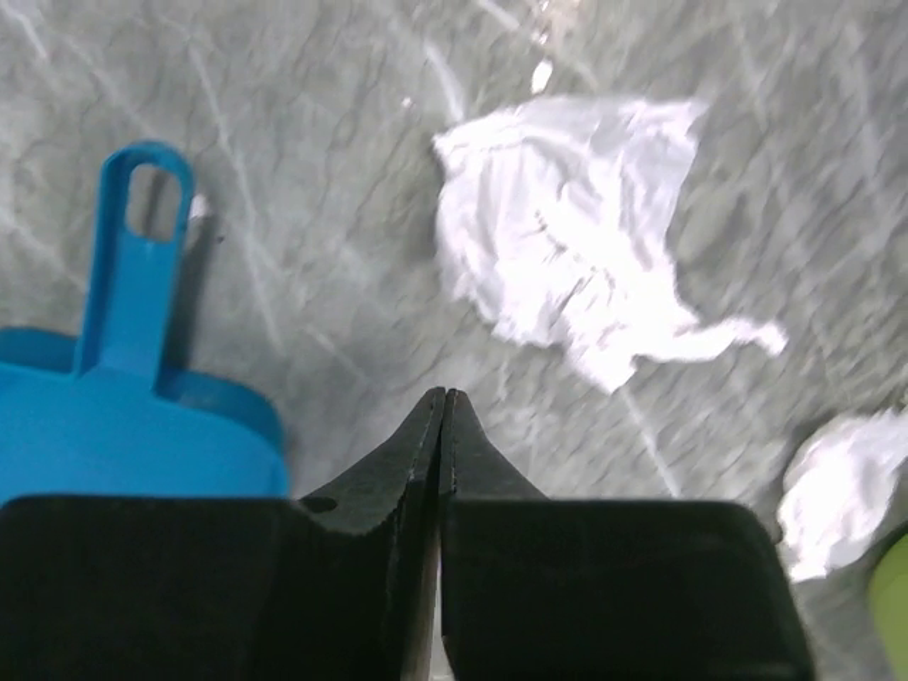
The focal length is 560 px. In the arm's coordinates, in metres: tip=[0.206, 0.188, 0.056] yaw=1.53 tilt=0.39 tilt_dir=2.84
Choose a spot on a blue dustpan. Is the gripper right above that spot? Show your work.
Blue dustpan: pixel (100, 419)
Going straight down, the gripper lands at: (435, 325)
Gap right in the image: about -0.119 m
Gap up in the image: about -0.029 m
Image right, in the arm's axes = (cos(yaw), sin(yaw)) = (cos(1.53), sin(1.53)) = (0.041, 0.999)
Image up, in the arm's axes = (-sin(yaw), cos(yaw)) = (-0.999, 0.041)
Move = gap right * image right + gap up * image up = -0.119 * (0.041, 0.999) + (-0.029) * (-0.999, 0.041) = (0.024, -0.120) m
Target = tip + move = (0.206, 0.188) + (0.024, -0.120) = (0.230, 0.068) m
Distance to move = sqrt(0.024^2 + (-0.120)^2) = 0.122 m
Lined up (within 0.02 m)? 0.122 >= 0.02, so no
